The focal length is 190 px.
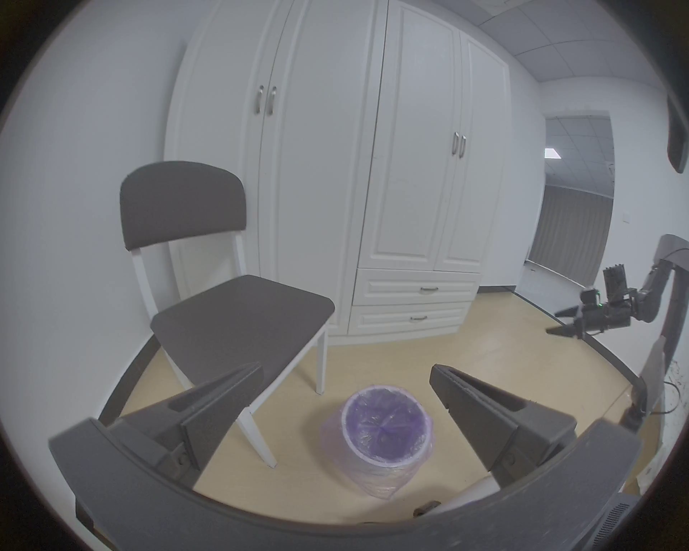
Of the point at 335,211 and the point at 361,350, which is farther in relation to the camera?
the point at 361,350

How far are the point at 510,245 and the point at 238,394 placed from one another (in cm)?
254.5

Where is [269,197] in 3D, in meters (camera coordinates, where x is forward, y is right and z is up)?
(0.606, -0.267, 0.279)

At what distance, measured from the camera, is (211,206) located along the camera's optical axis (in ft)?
1.469

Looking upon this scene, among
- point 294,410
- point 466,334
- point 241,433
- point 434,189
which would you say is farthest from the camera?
point 466,334

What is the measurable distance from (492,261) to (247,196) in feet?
7.365

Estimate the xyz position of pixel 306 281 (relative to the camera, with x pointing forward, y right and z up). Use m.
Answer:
(0.768, -0.157, -0.024)

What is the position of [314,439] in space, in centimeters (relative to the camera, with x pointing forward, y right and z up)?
(49.4, -10.1, -55.2)

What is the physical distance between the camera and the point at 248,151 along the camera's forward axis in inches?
20.62

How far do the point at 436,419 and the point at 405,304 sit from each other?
21.73 inches

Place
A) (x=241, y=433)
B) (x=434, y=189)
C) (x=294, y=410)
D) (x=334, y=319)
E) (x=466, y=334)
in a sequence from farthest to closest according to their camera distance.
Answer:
(x=466, y=334)
(x=334, y=319)
(x=434, y=189)
(x=294, y=410)
(x=241, y=433)

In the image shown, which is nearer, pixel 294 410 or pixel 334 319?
pixel 294 410

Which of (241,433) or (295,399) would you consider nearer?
(241,433)

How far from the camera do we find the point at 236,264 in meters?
0.621

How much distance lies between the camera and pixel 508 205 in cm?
144.1

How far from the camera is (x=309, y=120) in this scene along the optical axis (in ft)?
1.714

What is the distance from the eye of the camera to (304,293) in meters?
0.547

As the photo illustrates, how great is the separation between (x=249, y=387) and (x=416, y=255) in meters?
0.851

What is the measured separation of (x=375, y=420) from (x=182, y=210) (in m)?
0.802

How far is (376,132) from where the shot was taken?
1.902 feet

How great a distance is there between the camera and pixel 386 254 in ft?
2.595

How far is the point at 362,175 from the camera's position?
0.639 metres

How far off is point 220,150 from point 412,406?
1.019 m
